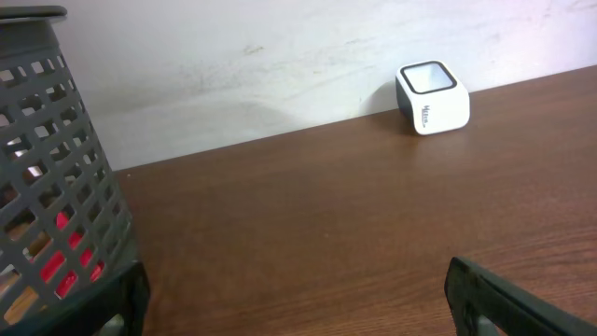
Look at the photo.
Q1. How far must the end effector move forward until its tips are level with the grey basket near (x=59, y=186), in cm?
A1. roughly 15.8cm

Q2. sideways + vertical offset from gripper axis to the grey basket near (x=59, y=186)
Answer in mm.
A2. 210mm to the left / 57mm down

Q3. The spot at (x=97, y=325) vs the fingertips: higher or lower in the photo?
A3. lower

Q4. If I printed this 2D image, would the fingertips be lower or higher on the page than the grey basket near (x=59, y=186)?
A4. lower

